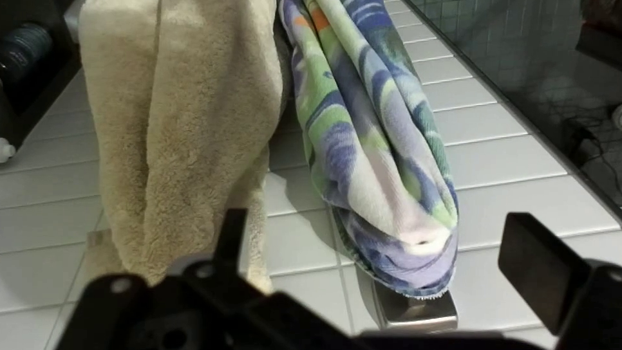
I want to know how far the spot at <615, 150> is from the camera.
A: 96.6 inches
B: 24.8 inches
C: 39.0 inches
D: 61.4 inches
D

How much distance separates the camera from the spot at <444, 169>?
A: 58.8 inches
B: 21.3 inches
C: 12.8 inches
D: 35.4 inches
C

how far between the spot at <342, 311> and the spot at <188, 78>
A: 4.5 inches
B: 8.3 inches
C: 2.5 inches
B

How far from the spot at <619, 244> is the spot at <615, 150>?
A: 55.4 inches
B: 25.6 inches
C: 11.9 inches
D: 119.8 inches
A

Measured from the camera, is the spot at <619, 244> farther than the spot at <445, 318>?
A: Yes
B: No
A

